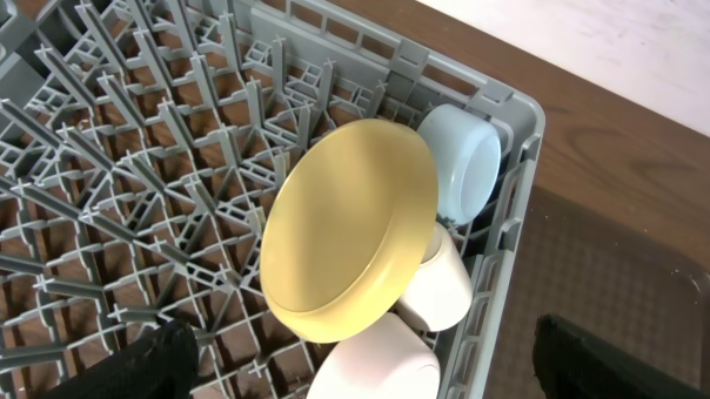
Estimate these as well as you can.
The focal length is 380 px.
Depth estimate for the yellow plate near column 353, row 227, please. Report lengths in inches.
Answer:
10.2 inches from the camera.
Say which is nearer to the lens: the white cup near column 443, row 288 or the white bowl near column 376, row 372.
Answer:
Should be the white bowl.
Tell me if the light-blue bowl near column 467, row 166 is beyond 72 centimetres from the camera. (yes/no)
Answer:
No
